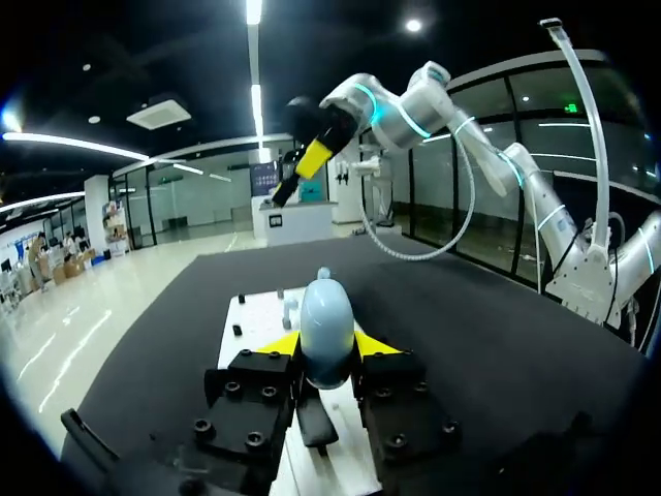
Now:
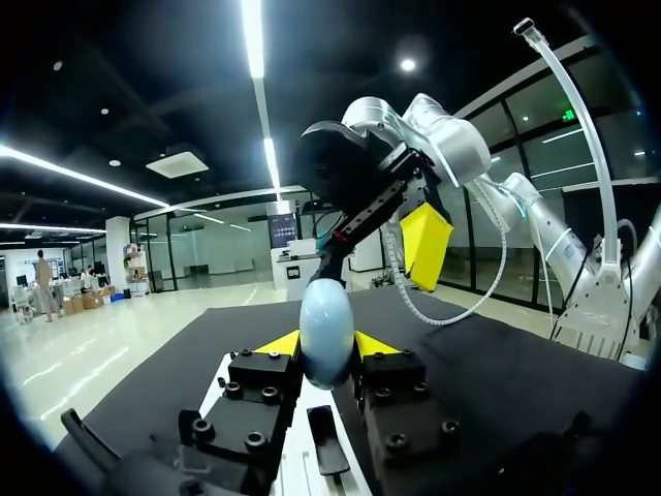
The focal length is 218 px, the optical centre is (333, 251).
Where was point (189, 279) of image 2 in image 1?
[168, 232]
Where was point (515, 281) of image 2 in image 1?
[494, 250]
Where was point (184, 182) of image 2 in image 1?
[165, 132]
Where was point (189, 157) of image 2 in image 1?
[172, 105]
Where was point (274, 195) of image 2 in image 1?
[256, 144]
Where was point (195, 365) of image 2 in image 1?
[197, 315]
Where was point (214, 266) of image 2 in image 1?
[193, 217]
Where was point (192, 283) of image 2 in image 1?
[171, 236]
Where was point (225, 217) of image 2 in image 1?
[205, 166]
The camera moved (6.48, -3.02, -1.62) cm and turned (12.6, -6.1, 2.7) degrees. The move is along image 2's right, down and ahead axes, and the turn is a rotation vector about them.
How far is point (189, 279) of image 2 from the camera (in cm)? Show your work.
Same point in image 1: (168, 232)
Lens distortion: too large to triangulate
Estimated depth ≈ 439.9 cm
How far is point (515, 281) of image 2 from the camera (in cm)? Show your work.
Same point in image 1: (494, 250)
Lens distortion: too large to triangulate
Estimated depth ≈ 174.8 cm
